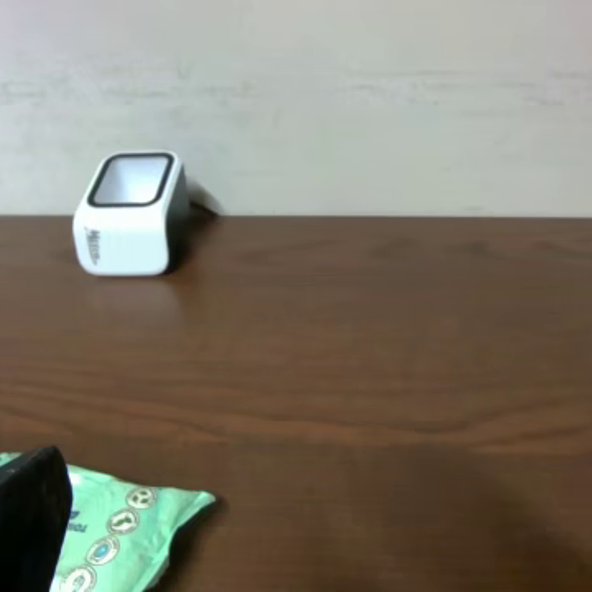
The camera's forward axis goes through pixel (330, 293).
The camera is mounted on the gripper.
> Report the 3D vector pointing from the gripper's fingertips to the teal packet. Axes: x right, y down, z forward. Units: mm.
-96, 71, 157
